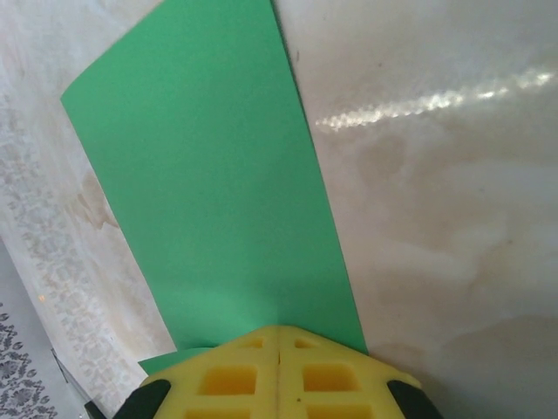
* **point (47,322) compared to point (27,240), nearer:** Point (27,240)
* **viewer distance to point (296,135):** 6.7 centimeters
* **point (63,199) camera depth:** 19.9 centimeters
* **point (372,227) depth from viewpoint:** 6.3 centimeters
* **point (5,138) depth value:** 24.9 centimeters
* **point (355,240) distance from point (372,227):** 0.5 centimeters
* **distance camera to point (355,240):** 6.6 centimeters
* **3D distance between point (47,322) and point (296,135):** 58.0 centimeters
